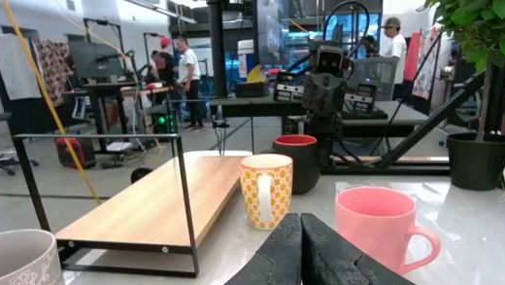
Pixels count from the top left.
Give the straight-line distance between the red mug at (x=361, y=229) and the tool tip. Report lengths in inches. Number only. Answer: 9.6
Distance from the jaw tips to the grey ceramic mug at (x=10, y=277) along the approach axis, in inches? Number only. Answer: 4.7
Work out how much the end effector should move sideways and vertically to point at the grey ceramic mug at (x=10, y=277). Report lengths in inches. Answer: left: 9.0 and down: 4.4
